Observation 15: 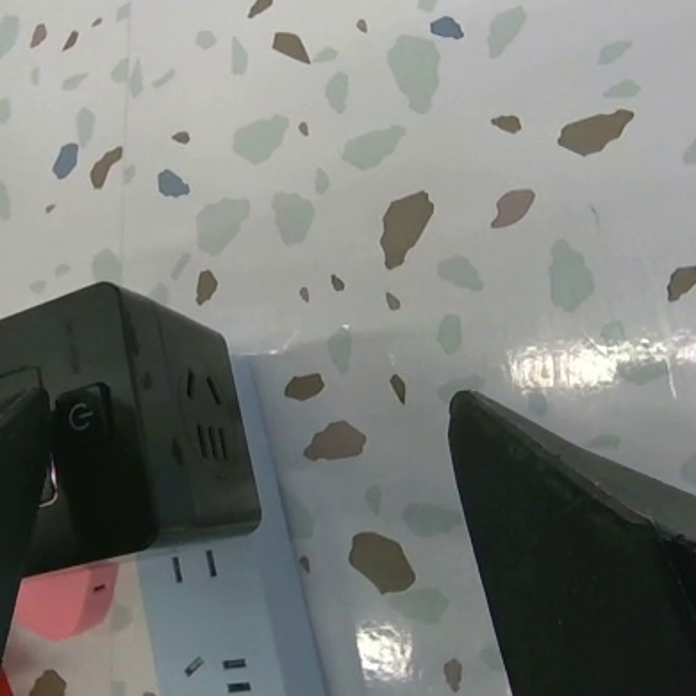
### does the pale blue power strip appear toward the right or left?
Left.

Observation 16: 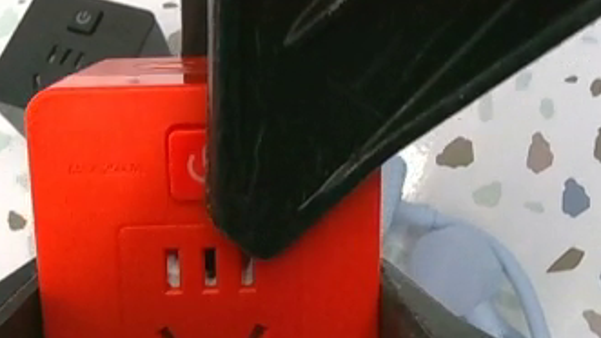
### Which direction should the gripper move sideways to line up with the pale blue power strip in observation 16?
Right.

